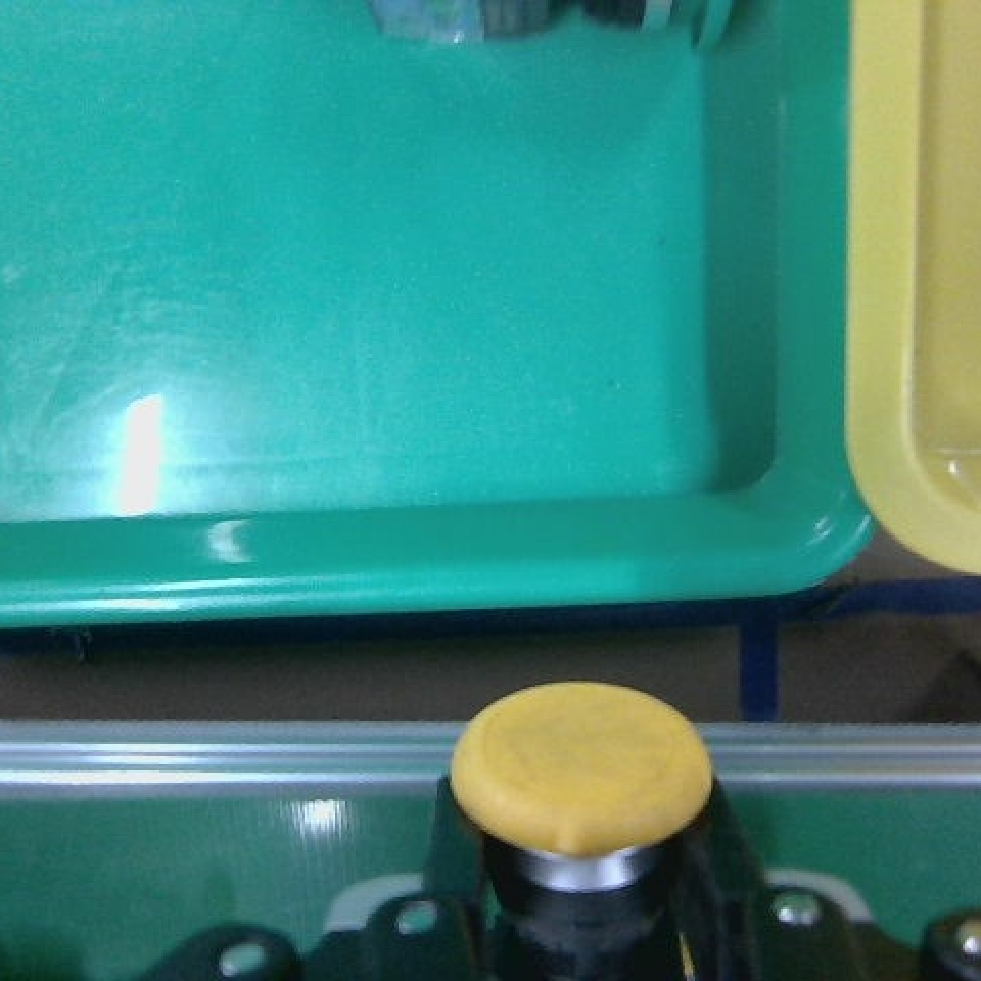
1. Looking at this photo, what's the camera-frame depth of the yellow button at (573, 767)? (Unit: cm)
13.9 cm.
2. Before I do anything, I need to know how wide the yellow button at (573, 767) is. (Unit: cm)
3.8 cm.
